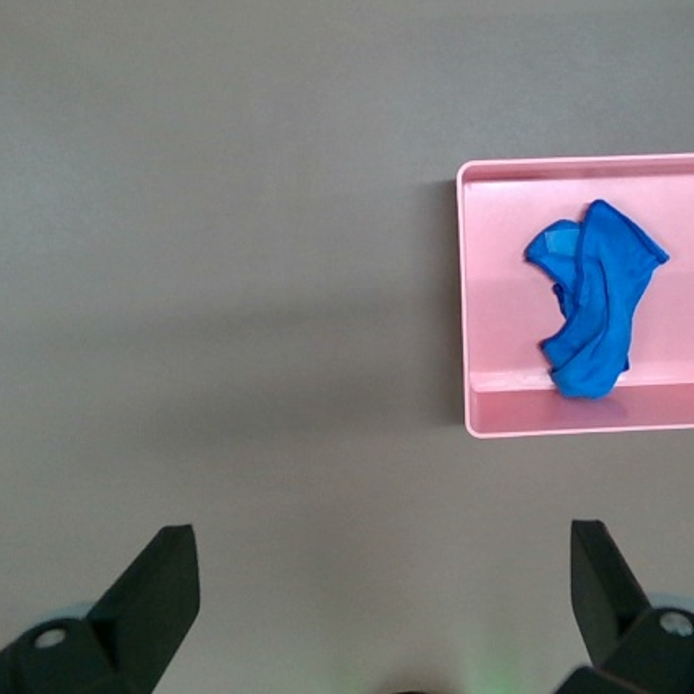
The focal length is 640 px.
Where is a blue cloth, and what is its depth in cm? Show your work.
Position in the image: (593, 300)
Edges: (552, 377), (613, 207)
Span in the image = √((613 − 552)² + (377 − 207)²) = 181 px
True span ≈ 17.5 cm
Distance from the camera = focal length × true span ÷ span in the image = 640 × 17.5 ÷ 181 = 61.9 cm
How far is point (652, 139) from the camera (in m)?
0.614
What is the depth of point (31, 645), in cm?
10.2
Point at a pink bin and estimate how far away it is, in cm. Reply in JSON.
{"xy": [637, 413], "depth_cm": 59.3}
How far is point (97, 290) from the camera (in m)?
0.642
